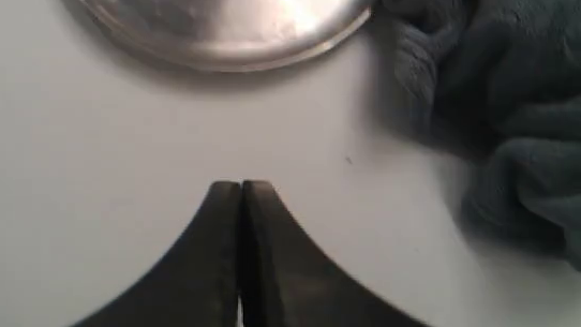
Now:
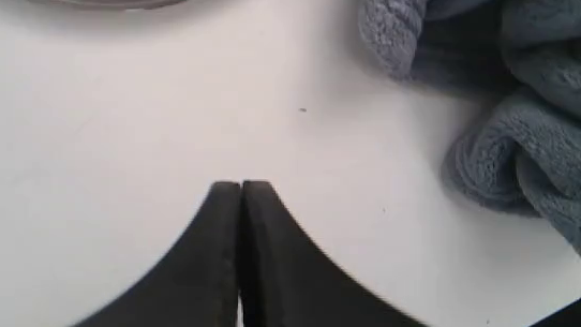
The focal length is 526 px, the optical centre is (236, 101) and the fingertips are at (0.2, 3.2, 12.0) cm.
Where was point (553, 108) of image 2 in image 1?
[536, 135]
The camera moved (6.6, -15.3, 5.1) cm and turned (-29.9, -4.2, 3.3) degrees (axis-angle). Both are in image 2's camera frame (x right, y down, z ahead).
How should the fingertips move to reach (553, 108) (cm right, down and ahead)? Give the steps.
Match in image 1: (536, 135)
Lens distortion: small
Corrected for the turn = (536, 135) rotated by (29.9, 4.2, -3.3) degrees = (625, -187)
Shift in y = -187 - 108 = -295 px
Pixels from centre = -187 - 101 = -288 px
Depth = (focal length * move down - pixels from centre * move ahead) / shift = (526 * (-15.3) - (-288) * 5.1) / (-295) = (-8047.8 - (-1468.8)) / (-295) = -6579 / (-295) = 22.3 cm
Right of the camera = (x - centre x) * depth / focal length = (553 - 236) * 22.3 / 526 = 13.4 cm
Down from the camera = (y - centre y) * depth / focal length = (108 - 101) * 22.3 / 526 = 0.3 cm
Offset = (right, down, depth) - fingertips = (13.4, 0.3, 22.3) - (0.2, 3.2, 12.0) = (13.2, -2.9, 10.3) cm
Between the fingers? no
